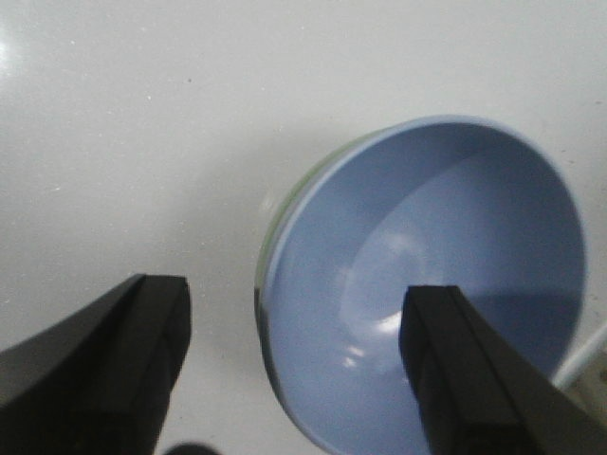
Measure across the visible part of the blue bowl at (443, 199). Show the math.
Physical span ≈ 12.5 cm
Opposite edges: (269, 375), (563, 185)
Span in pixels = sqrt((563 - 269)^2 + (375 - 185)^2) = 350 px
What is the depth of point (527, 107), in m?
0.239
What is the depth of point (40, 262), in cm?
21.4
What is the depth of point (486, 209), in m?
0.199
